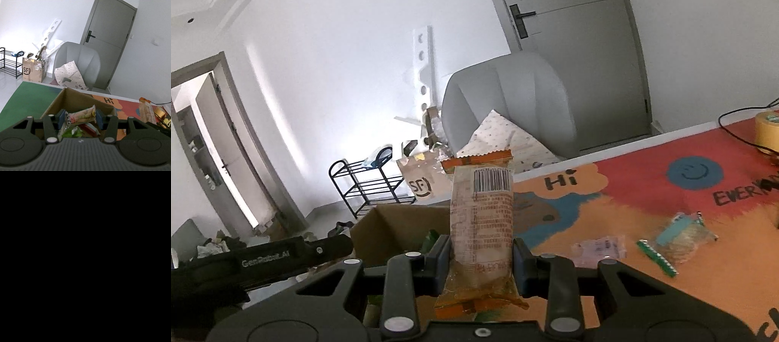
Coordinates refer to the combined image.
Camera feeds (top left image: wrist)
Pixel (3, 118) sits 20.5 cm from the camera.
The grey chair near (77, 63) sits 102.7 cm from the camera.
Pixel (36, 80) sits 159.6 cm from the camera.
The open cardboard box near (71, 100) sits 28.4 cm from the camera.
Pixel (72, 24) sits 151.1 cm from the camera.
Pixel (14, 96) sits 29.9 cm from the camera.
